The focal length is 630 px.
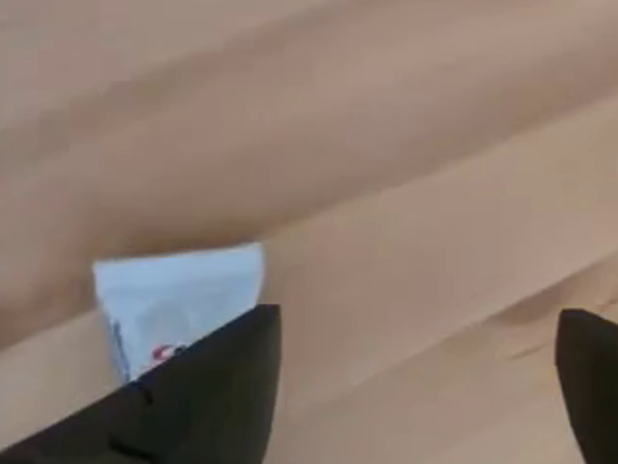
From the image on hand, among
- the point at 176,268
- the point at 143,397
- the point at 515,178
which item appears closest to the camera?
the point at 143,397

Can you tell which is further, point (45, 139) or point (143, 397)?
point (45, 139)

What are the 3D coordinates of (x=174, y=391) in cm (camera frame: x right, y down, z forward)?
(-1.5, 1.8, 7.4)

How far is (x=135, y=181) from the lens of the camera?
153 mm

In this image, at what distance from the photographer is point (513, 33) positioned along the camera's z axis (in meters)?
0.163

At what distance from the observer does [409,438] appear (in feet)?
0.544

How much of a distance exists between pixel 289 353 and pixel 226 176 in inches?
1.86

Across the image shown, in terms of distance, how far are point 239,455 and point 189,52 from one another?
10.2cm

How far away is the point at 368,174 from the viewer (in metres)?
0.160

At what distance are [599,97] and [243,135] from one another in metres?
0.099

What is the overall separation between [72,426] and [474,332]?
0.121 metres

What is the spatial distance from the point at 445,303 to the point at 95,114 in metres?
0.099

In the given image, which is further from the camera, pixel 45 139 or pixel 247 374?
pixel 45 139

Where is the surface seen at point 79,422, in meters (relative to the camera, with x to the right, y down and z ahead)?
(-0.023, 0.020, 0.067)

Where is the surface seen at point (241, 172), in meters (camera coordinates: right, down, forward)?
(-0.016, -0.015, 0.156)

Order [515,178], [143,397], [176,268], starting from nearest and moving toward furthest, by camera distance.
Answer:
[143,397] < [176,268] < [515,178]

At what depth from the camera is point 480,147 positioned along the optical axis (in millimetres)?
164

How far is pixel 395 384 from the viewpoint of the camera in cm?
16.4

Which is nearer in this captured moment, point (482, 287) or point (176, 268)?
point (176, 268)

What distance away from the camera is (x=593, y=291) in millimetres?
171

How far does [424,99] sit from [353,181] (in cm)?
2.9

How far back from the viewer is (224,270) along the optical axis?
146 mm

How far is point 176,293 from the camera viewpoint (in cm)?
14.4
